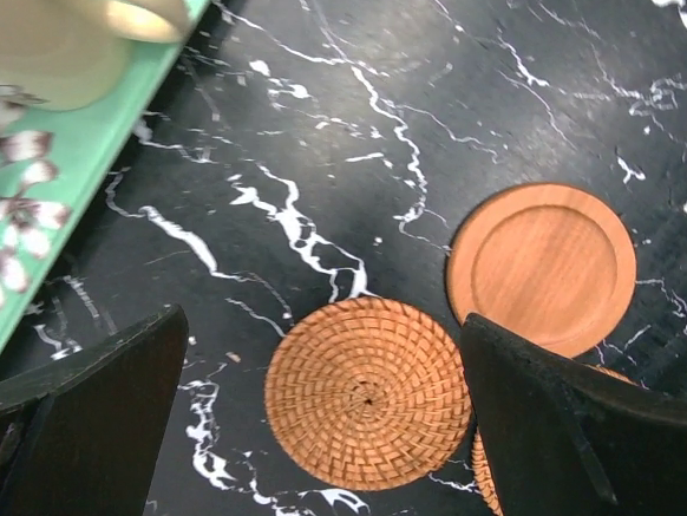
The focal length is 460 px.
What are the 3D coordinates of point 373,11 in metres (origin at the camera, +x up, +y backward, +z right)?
(0.116, -0.219, 0.014)

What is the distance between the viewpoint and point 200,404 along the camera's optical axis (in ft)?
0.814

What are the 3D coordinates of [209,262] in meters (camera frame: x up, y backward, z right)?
(-0.002, -0.237, -0.069)

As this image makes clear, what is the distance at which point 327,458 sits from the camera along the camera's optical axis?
245 mm

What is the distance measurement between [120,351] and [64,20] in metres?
0.133

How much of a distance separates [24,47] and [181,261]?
11.3 cm

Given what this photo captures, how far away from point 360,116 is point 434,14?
0.057m

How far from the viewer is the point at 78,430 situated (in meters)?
0.085

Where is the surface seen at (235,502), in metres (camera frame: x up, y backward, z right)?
(-0.138, -0.256, -0.061)

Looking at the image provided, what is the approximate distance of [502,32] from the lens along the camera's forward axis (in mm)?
219

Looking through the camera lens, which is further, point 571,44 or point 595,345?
point 595,345

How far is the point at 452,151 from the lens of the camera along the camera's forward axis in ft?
0.744

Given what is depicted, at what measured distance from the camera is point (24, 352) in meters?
0.246

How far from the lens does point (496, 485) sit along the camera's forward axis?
0.119m

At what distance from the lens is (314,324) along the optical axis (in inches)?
9.23

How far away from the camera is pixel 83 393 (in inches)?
3.40

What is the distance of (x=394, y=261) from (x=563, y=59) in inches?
4.83

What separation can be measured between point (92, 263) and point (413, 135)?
178 millimetres

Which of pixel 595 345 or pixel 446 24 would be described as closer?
pixel 446 24

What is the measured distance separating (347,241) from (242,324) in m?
0.070
